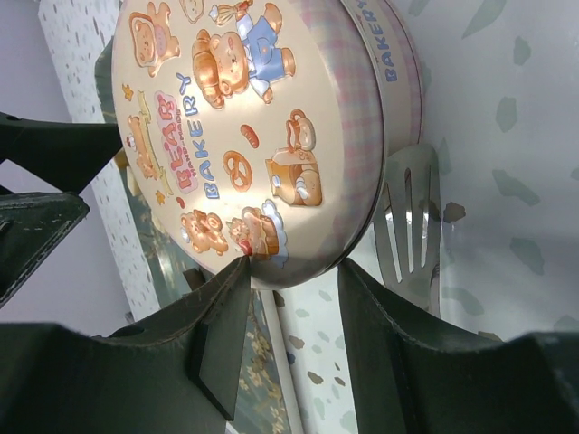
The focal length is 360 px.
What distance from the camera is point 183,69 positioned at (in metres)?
0.134

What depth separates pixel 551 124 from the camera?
0.380ft

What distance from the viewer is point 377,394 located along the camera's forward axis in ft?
0.254

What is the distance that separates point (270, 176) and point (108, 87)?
0.423 m

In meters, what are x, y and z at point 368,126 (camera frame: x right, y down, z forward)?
(0.020, -0.027, 0.101)

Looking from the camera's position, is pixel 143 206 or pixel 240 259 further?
pixel 143 206

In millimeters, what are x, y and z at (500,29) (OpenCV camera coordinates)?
(69, -65, 119)

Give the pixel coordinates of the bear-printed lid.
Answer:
(243, 117)

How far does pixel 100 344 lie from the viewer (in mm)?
42

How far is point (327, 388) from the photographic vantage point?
0.272m

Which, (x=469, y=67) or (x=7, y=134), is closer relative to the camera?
(x=469, y=67)

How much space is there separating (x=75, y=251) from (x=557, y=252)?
93.2 cm

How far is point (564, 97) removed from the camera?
0.111 meters

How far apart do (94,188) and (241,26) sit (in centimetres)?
79.4

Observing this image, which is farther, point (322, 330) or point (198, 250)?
point (322, 330)

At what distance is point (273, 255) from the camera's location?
13.6 centimetres

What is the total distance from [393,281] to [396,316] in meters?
0.060

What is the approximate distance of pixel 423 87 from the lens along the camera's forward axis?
14.3cm
